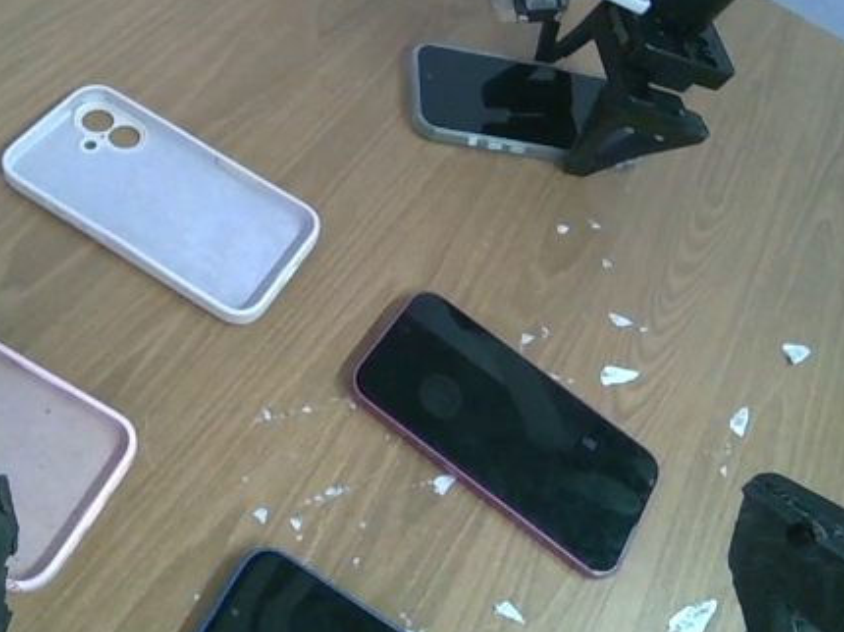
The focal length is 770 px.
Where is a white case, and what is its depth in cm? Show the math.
Position in the image: (110, 165)
Edges: (35, 123), (289, 277)
Size in the image = sqrt((289 - 35)**2 + (277 - 123)**2) = 297 px
Actual size ~ 15.3 cm
Depth = focal length * actual size / size in the image = 770 * 15.3 / 297 = 39.7 cm
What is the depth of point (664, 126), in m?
0.411
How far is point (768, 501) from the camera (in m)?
0.086
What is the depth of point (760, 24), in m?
0.611
